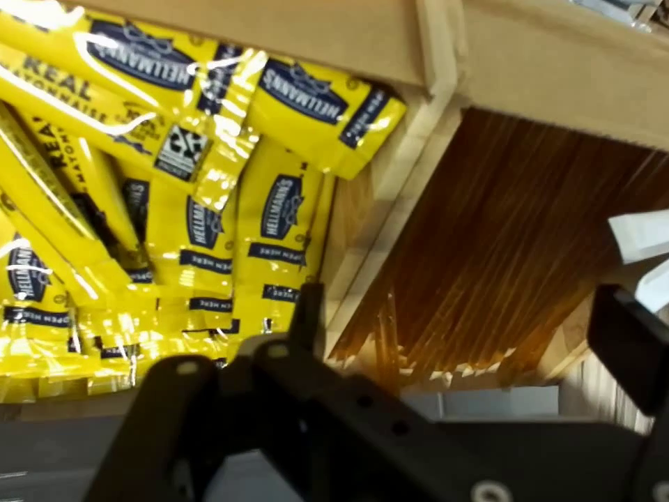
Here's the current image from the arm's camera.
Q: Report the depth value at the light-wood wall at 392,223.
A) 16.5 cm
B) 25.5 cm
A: A) 16.5 cm
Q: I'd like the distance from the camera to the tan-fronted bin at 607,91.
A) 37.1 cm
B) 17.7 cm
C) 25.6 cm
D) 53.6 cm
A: B) 17.7 cm
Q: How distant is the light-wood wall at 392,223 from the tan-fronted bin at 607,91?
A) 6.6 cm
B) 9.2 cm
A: B) 9.2 cm
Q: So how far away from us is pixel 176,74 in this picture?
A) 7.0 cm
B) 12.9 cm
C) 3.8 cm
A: B) 12.9 cm
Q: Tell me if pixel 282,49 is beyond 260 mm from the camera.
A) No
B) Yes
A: A) No
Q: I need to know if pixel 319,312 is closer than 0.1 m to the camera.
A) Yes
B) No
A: B) No
